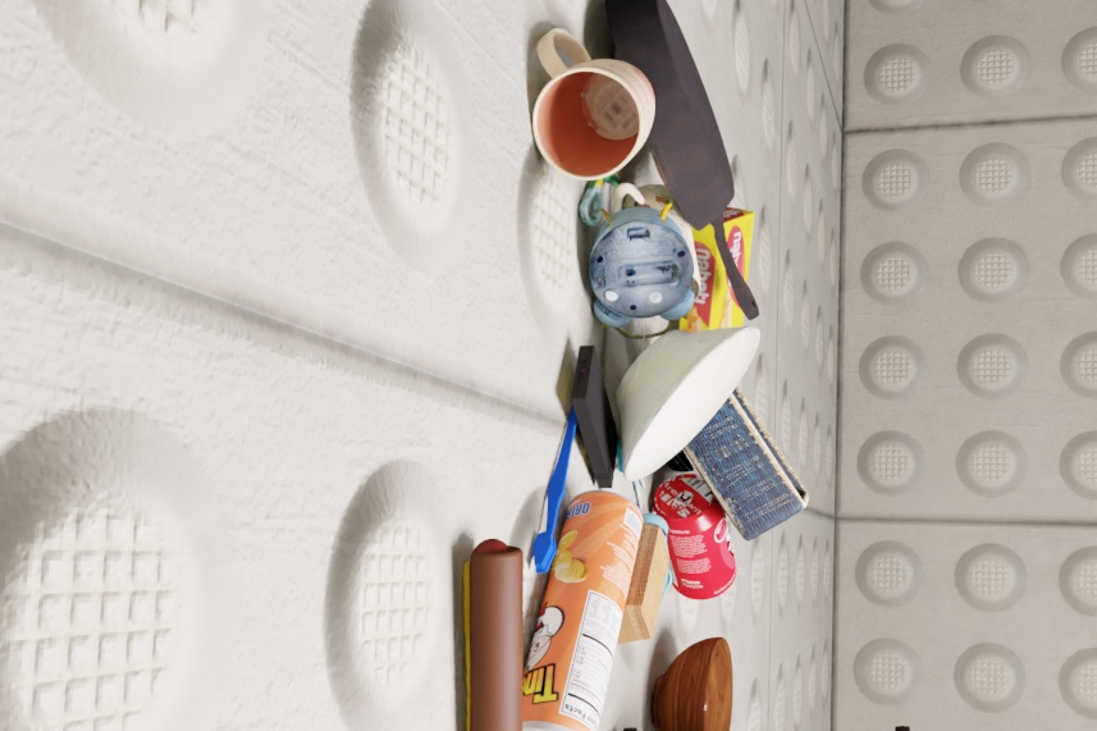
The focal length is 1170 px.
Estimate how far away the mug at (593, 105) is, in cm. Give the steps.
Edges: (567, 30), (567, 176)
True span parallel to the image plane ≈ 11.2 cm
Span in pixels = 176 - 30 = 146 px
Distance from the camera = focal length · true span / span in pixels = 1170 · 11.2 / 146 = 89.8 cm
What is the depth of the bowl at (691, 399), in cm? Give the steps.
Edges: (750, 326), (626, 477)
True span parallel to the image plane ≈ 17.5 cm
Span in pixels = √((750 - 626)² + (477 - 326)²) = 195 px
Distance from the camera = focal length · true span / span in pixels = 1170 · 17.5 / 195 = 105.0 cm
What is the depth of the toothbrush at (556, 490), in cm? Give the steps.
Edges: (576, 416), (537, 574)
True span parallel to the image plane ≈ 12.8 cm
Span in pixels = √((576 - 537)² + (574 - 416)²) = 163 px
Distance from the camera = focal length · true span / span in pixels = 1170 · 12.8 / 163 = 91.9 cm
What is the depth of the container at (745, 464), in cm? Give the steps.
Edges: (710, 420), (781, 524)
True span parallel to the image plane ≈ 12.9 cm
Span in pixels = √((781 - 710)² + (524 - 420)²) = 126 px
Distance from the camera = focal length · true span / span in pixels = 1170 · 12.9 / 126 = 119.8 cm
